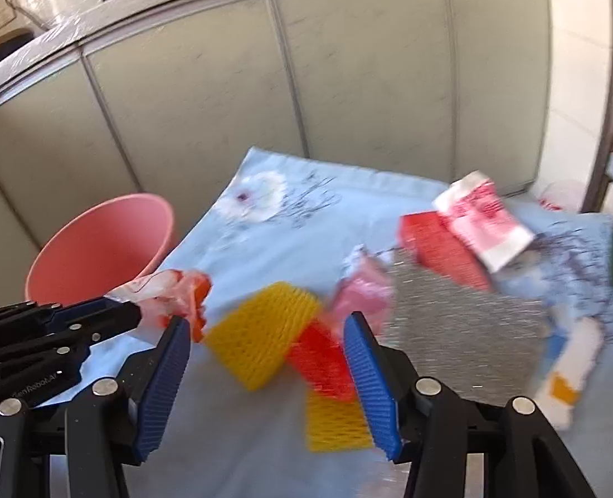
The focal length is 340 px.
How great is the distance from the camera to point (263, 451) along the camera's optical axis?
191 millimetres

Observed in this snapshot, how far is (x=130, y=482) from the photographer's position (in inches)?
6.81

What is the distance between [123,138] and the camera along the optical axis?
638mm

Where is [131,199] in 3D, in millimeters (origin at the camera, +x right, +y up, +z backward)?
(-245, 69, -436)

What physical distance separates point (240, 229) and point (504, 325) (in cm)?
26.5

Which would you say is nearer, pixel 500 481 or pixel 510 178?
pixel 500 481

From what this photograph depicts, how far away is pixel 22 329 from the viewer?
0.161 meters

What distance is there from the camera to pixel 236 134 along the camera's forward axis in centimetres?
69.8

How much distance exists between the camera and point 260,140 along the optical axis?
28.27 inches

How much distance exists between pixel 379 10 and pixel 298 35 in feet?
0.609

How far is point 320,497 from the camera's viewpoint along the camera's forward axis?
0.165m

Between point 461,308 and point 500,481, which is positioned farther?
point 461,308

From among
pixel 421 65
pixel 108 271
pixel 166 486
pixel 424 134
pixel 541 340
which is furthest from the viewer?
pixel 424 134

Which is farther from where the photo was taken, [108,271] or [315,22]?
[315,22]

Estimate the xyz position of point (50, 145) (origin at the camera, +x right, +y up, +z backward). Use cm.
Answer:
(-57.3, 23.2, -59.3)

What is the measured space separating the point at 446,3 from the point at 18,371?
2.912 feet

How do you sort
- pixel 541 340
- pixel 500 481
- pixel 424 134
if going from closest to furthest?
pixel 500 481
pixel 541 340
pixel 424 134

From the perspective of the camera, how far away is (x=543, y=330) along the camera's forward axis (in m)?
0.214

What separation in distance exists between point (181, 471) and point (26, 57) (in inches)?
30.22

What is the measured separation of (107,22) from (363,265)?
2.094 feet

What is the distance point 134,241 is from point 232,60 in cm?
39.8

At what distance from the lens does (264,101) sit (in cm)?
66.4

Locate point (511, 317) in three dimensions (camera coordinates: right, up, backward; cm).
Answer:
(13.6, -4.6, -19.4)
